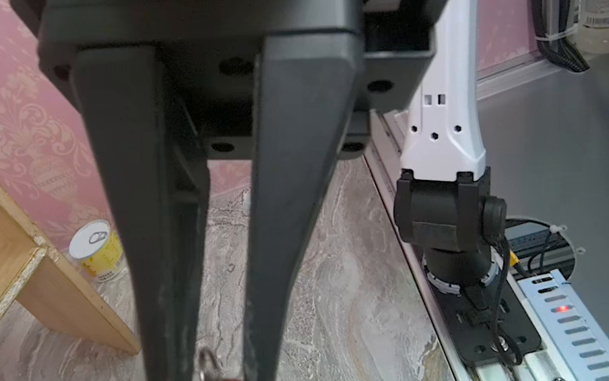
What's the depth to the spot at pixel (306, 123)?
Options: 5.2 cm | 9.2 cm | 2.9 cm | 16.3 cm
9.2 cm

Guess how far the spot at pixel (534, 292) is from the lens.
Options: 51.0 cm | 26.0 cm | 13.2 cm | 100.0 cm
51.0 cm

The spot at pixel (482, 364) closer than 37 cm to the lens?
Options: No | Yes
No

Tell me how far into the scene the spot at pixel (382, 347) sits, measured from the camera.
Options: 86.0 cm | 145.5 cm | 30.1 cm | 50.8 cm
50.8 cm

How much distance separates the camera from the spot at pixel (157, 174)?
Options: 2.8 cm | 9.1 cm | 16.4 cm | 5.0 cm
9.1 cm

For the spot at pixel (595, 133) and the spot at pixel (285, 130), whose distance to the camera is larger?
Options: the spot at pixel (595, 133) | the spot at pixel (285, 130)
the spot at pixel (595, 133)

